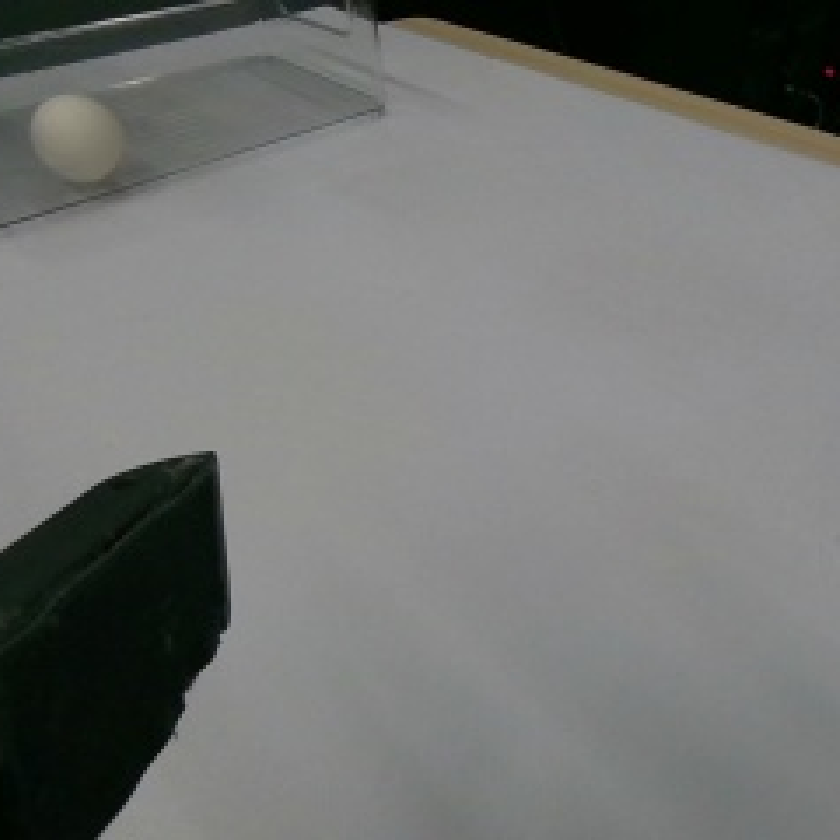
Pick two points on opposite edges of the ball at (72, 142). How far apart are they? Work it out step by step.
Actual size ≈ 3.7 cm
Edges: (54, 166), (102, 106)
Size in the image = √((102 − 54)² + (166 − 106)²) = 77 px
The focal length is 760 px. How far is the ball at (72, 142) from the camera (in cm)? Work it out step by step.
Distance from the camera = focal length × actual size ÷ size in the image = 760 × 3.7 ÷ 77 = 36.5 cm
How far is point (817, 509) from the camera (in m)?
0.224
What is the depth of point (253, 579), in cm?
20.6
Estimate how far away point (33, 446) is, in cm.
24.5
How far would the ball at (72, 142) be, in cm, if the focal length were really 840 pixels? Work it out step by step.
Distance from the camera = focal length × actual size ÷ size in the image = 840 × 3.7 ÷ 77 = 40.4 cm
